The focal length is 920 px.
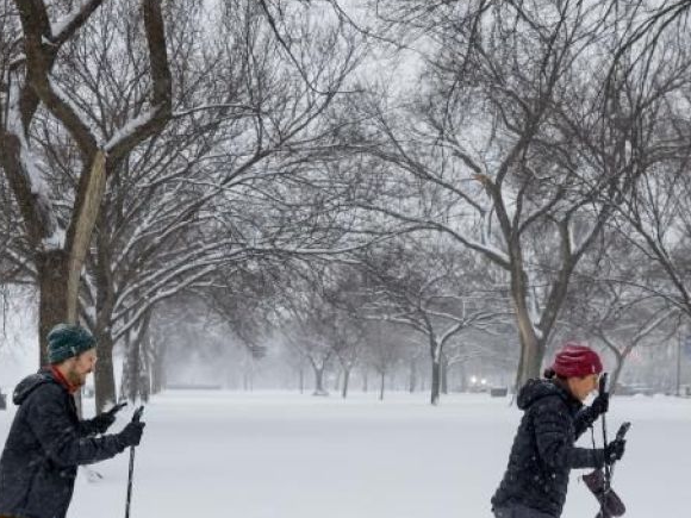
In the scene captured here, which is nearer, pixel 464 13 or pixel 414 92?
pixel 464 13

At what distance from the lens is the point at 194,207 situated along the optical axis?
1905 cm

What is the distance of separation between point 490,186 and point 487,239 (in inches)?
184

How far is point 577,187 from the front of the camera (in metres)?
24.1

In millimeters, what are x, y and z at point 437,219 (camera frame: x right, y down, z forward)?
(2998, -1246, 30513)

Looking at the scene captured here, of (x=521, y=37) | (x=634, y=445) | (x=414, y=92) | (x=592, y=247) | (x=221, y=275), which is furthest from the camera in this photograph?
(x=592, y=247)

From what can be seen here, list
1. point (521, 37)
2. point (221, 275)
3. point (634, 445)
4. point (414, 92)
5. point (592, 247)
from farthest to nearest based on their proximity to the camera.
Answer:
point (592, 247) → point (414, 92) → point (221, 275) → point (634, 445) → point (521, 37)

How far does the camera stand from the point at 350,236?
22.0 m

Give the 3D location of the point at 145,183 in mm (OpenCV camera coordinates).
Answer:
(-4425, -1650, 20360)

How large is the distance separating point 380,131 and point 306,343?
68.9 ft

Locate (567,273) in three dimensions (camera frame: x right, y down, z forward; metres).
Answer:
(6.29, 0.44, 26.61)

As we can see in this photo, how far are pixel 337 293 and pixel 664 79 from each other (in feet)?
27.5

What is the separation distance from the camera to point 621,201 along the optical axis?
22288 millimetres

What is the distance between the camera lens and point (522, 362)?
27.4 metres

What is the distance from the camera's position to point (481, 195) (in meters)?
30.3

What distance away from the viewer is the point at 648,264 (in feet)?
105

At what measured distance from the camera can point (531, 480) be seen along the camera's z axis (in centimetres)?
465

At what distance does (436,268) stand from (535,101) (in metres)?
24.0

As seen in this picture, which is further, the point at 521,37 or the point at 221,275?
the point at 221,275

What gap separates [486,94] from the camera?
1744 cm

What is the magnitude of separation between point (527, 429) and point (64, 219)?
1496cm

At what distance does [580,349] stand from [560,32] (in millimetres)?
5131

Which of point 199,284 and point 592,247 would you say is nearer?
point 199,284
